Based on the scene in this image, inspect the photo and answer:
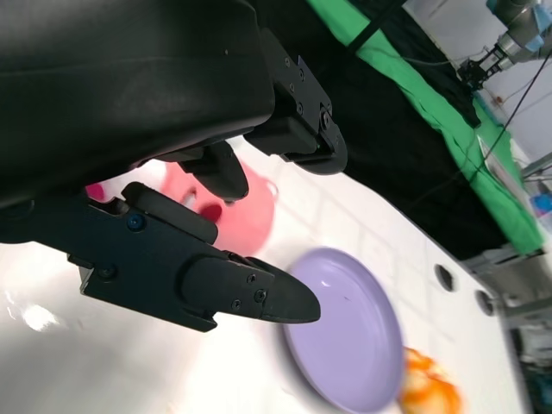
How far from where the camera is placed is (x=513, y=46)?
105.6 cm

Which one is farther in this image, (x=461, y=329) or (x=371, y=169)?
(x=371, y=169)

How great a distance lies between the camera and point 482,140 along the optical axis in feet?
3.460

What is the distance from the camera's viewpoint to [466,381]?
0.537m

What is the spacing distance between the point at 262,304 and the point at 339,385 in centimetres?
31.0

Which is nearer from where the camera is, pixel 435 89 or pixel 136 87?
pixel 136 87

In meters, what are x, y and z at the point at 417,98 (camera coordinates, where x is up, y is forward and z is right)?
(0.265, 0.832, 0.334)

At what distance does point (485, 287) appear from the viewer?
2.503 ft

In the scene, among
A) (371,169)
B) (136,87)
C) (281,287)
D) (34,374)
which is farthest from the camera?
(371,169)

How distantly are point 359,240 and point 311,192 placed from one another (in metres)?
0.110

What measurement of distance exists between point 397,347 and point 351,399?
0.352 ft

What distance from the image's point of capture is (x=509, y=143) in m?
1.319

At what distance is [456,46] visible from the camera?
171.9 centimetres

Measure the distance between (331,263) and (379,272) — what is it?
0.406 ft

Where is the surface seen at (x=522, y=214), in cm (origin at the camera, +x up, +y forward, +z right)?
(-1.9, 89.9, 64.2)

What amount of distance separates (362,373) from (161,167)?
332mm

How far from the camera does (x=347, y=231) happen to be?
1.793ft

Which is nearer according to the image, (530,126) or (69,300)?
(69,300)

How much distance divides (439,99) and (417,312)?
0.682 meters

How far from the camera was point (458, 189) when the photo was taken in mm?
903

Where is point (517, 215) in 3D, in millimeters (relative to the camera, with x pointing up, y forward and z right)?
(-21, 895, 627)

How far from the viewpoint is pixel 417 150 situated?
0.873m

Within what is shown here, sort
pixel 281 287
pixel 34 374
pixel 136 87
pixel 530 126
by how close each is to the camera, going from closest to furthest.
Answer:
pixel 136 87 < pixel 281 287 < pixel 34 374 < pixel 530 126
